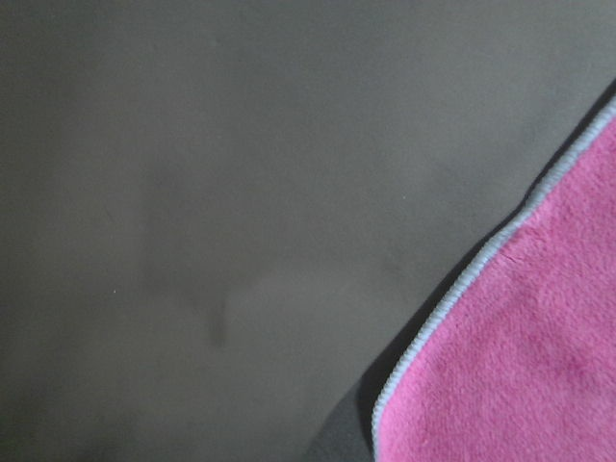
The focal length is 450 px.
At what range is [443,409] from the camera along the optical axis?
188 millimetres

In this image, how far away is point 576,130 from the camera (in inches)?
7.66

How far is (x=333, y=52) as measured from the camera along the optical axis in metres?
0.202

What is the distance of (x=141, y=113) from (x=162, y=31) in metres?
0.039

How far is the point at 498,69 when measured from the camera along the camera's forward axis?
19.7 centimetres

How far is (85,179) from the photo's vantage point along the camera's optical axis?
21.0 centimetres

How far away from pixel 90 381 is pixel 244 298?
0.083m

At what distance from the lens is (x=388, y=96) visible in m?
0.201

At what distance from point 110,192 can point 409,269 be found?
5.60 inches

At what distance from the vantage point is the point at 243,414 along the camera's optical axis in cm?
20.5

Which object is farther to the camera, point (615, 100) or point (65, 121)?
point (65, 121)

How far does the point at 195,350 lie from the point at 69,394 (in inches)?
2.54

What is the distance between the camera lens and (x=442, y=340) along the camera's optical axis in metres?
0.191

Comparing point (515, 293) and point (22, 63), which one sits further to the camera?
point (22, 63)

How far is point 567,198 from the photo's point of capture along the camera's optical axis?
0.190 meters

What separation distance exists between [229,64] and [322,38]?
1.74 inches

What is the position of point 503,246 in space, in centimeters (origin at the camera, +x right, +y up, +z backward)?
(8.4, -0.6, -19.2)

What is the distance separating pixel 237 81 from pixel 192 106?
0.023 metres

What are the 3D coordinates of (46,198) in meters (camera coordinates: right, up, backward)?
(-0.124, 0.016, -0.211)

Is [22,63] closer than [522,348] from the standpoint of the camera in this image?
No

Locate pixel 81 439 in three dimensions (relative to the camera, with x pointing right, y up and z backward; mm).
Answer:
(-107, -97, -210)
